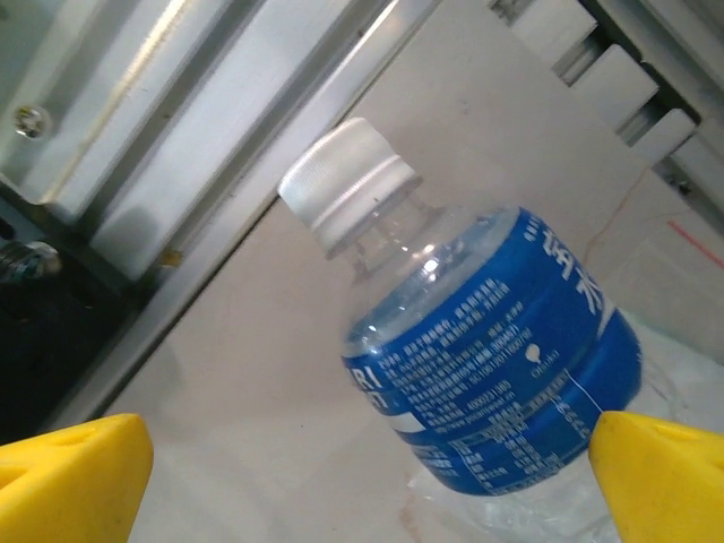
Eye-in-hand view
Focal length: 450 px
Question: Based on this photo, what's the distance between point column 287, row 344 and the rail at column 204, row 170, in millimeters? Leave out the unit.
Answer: 68

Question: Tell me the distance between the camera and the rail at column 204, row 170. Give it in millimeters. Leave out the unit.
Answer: 152

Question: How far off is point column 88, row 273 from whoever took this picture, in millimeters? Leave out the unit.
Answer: 156

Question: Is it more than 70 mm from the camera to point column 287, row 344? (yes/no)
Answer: Yes

